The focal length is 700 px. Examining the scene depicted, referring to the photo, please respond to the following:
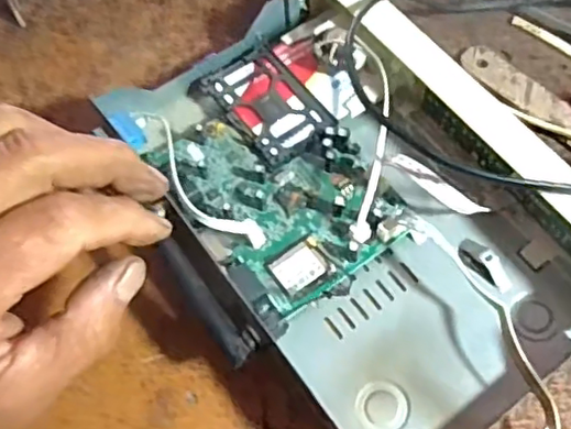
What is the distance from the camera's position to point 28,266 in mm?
229

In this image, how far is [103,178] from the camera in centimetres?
25.9

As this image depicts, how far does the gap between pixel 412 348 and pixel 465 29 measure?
183 mm

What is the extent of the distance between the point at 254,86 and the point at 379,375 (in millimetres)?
154

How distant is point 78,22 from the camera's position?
1.302 ft

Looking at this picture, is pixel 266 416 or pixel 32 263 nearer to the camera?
pixel 32 263

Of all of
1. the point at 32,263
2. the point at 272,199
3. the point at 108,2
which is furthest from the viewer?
the point at 108,2

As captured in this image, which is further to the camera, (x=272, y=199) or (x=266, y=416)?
(x=272, y=199)

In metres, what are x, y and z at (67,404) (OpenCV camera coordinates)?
(-0.089, 0.078, 0.298)

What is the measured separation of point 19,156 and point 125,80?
142 mm

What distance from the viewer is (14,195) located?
0.791ft

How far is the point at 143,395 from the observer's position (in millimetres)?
296

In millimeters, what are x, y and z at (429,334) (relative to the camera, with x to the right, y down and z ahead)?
(62, 51, 295)

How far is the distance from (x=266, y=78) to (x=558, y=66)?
0.155 m

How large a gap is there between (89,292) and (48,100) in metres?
0.152

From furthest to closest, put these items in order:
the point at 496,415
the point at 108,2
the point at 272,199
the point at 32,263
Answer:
the point at 108,2 > the point at 272,199 > the point at 496,415 > the point at 32,263

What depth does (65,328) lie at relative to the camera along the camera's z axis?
0.835 feet

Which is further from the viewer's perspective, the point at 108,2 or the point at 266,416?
the point at 108,2

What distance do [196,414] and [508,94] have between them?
0.708 feet

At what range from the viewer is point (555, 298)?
299 mm

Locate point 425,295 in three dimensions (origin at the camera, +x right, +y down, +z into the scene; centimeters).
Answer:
(6.2, 3.5, 30.3)

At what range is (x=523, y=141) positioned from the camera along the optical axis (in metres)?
0.298

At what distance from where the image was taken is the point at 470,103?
31.0 centimetres
